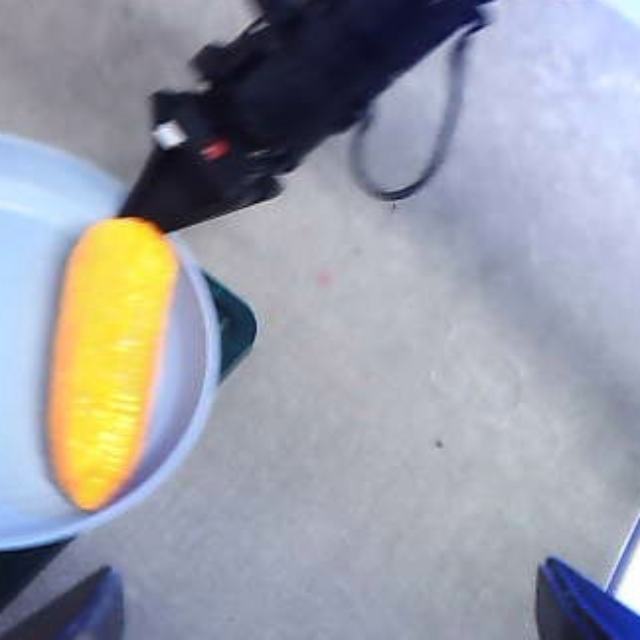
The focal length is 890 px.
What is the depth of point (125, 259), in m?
0.413
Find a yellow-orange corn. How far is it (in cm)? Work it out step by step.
Position in the image: (123, 267)
Opposite edges: (76, 503), (132, 218)
Apparent size = √((132 - 76)² + (503 - 218)²) = 290 px
Real size ≈ 13.5 cm
Depth = focal length · real size / apparent size = 890 · 13.5 / 290 = 41.4 cm
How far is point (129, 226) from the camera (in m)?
0.421
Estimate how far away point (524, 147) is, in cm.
73.1
